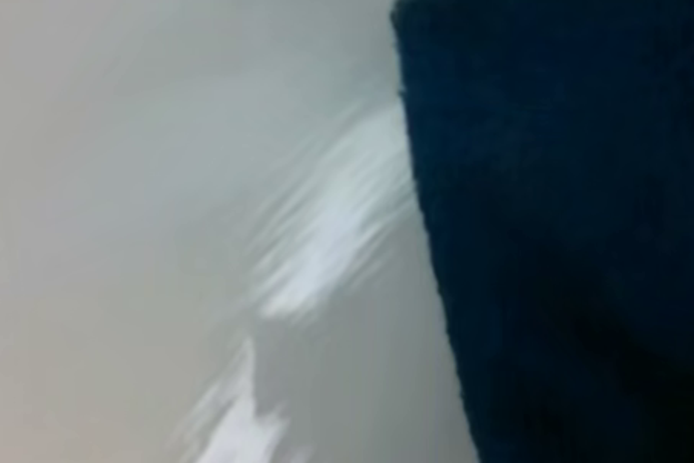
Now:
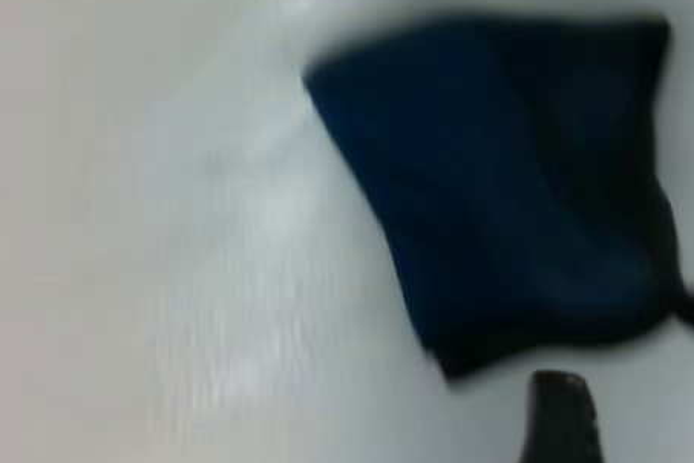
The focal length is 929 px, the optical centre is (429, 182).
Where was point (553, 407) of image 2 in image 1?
on the gripper
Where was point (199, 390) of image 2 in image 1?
out of view
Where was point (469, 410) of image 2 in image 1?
out of view
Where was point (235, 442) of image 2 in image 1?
out of view
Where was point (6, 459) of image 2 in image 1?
out of view
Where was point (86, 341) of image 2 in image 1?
out of view
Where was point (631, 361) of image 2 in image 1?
out of view
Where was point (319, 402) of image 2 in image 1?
out of view
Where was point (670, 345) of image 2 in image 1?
out of view
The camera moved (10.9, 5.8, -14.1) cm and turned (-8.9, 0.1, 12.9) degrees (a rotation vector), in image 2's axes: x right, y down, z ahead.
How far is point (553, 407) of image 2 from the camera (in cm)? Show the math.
Same point in image 1: it moves with the camera, so can't triangulate
Estimated depth: about 11.2 cm
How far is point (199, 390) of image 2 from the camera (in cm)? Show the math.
Same point in image 1: out of view, so can't triangulate
Estimated depth: about 30.5 cm
